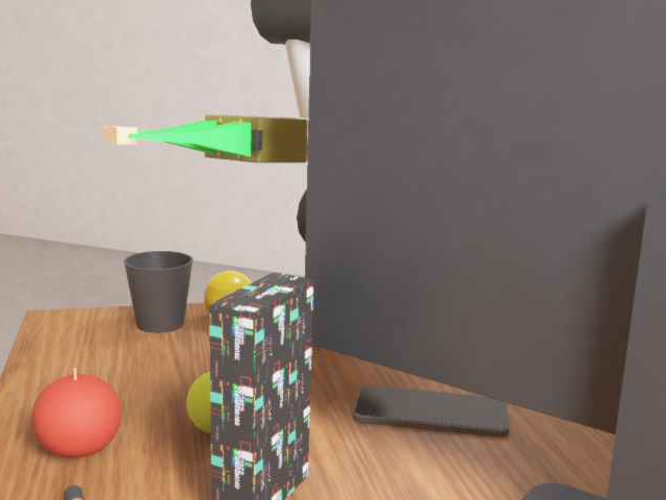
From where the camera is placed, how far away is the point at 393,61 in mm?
593

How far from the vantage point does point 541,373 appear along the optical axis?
0.576 metres

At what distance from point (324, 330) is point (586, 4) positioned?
0.330m

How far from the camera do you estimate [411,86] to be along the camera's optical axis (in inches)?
23.20

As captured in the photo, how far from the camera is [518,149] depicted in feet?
1.810

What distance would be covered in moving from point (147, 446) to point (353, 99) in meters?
0.369

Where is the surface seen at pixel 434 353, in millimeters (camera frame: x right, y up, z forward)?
(79, -80, 624)

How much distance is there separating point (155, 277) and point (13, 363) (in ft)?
0.604

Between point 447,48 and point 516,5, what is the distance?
0.057 metres

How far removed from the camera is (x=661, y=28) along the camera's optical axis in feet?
1.589

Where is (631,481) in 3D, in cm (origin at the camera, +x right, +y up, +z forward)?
(19.6, -15.2, 52.6)

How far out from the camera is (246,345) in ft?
1.909

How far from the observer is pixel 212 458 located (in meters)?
0.620

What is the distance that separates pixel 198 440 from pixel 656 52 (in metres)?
0.513

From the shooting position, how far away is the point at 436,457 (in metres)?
0.736

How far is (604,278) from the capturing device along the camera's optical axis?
1.757ft

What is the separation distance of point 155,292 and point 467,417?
41.4 centimetres

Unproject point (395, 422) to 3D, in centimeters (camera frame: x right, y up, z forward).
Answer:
(6.2, -16.8, 78.9)
